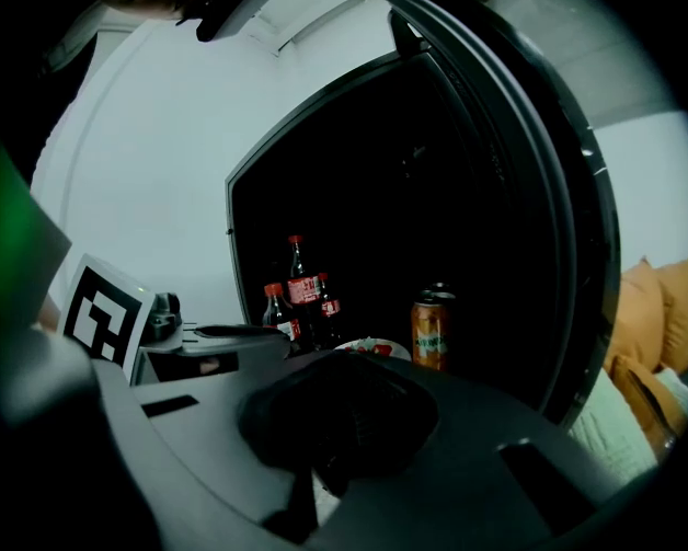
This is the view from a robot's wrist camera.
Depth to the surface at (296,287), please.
28.6 centimeters
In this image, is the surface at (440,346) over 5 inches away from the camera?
Yes
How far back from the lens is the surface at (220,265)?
49.2 centimeters
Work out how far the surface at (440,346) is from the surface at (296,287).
23.7 centimeters
